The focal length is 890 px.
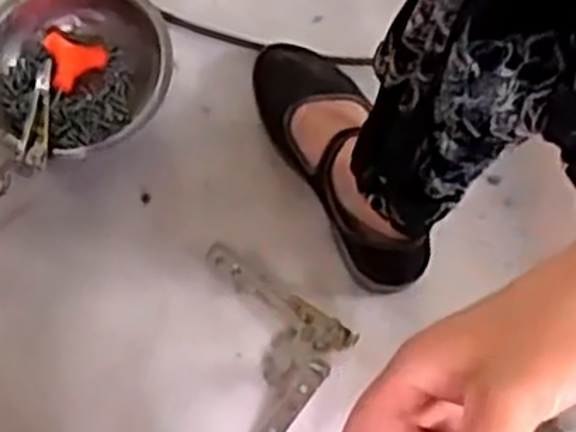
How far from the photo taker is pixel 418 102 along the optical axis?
62.0cm

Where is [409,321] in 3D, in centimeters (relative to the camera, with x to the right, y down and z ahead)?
(10.7, 9.6, 83.0)

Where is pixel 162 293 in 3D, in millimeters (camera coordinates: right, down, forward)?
(-113, 70, 800)

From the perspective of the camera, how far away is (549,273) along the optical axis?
14.26 inches

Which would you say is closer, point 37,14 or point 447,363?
point 447,363

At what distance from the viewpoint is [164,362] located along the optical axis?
778mm

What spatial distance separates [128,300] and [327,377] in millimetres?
188

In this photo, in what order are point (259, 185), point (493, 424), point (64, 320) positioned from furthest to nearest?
point (259, 185) → point (64, 320) → point (493, 424)

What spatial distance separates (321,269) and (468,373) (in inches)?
19.06

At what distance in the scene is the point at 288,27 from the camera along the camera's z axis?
3.009 feet

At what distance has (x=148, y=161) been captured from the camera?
828 mm

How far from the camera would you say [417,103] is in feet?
2.03

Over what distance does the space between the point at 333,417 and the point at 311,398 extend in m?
0.02

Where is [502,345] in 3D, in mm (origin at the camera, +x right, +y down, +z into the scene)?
(80, 50, 353)

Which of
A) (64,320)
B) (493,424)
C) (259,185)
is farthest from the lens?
(259,185)

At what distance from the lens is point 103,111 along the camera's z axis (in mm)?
843

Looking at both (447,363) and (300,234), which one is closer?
(447,363)

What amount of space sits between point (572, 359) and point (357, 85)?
0.58 meters

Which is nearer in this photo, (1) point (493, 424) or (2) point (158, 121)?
(1) point (493, 424)

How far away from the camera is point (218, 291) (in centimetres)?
80.8

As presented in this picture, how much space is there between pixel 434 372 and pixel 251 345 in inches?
17.37

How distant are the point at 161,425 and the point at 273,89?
0.34 meters

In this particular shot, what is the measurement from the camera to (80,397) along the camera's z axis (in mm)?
748
